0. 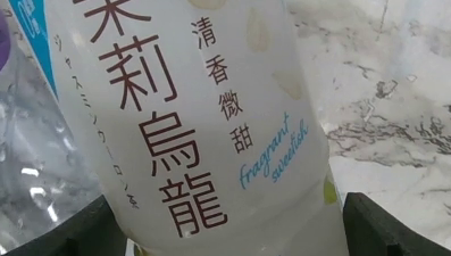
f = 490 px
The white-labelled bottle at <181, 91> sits 10cm from the camera.
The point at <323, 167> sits 12cm from the camera.
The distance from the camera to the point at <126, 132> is 11cm.
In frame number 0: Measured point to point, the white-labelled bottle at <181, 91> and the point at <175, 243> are 4cm apart.
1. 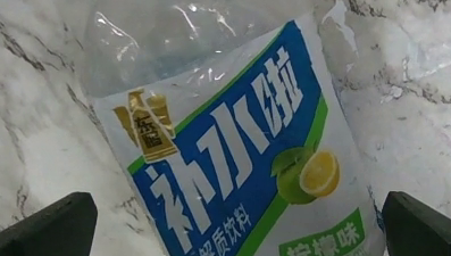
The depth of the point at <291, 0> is 12cm.
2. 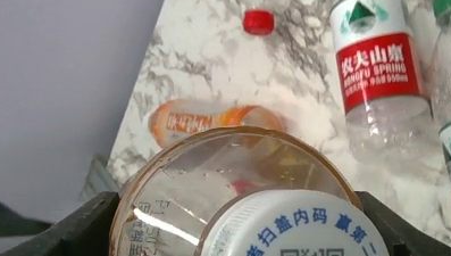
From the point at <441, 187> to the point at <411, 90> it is 8cm.
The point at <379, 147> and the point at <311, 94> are 13cm apart.
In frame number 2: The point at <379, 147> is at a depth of 36cm.
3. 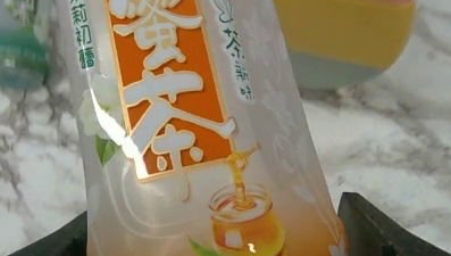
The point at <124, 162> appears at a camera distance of 10cm.
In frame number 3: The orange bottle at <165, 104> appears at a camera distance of 10cm.
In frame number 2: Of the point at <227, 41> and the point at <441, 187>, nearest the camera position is the point at <441, 187>.
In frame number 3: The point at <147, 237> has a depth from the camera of 9cm.
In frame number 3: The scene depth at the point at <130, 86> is 10cm.
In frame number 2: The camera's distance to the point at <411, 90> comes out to 35cm.
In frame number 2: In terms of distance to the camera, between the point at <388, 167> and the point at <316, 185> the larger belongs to the point at <388, 167>.
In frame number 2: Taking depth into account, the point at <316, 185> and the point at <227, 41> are 51cm apart.
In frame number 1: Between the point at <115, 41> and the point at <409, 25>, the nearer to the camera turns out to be the point at <115, 41>.
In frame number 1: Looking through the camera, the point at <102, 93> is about 12cm away.
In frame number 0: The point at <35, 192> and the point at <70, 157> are 2cm apart.
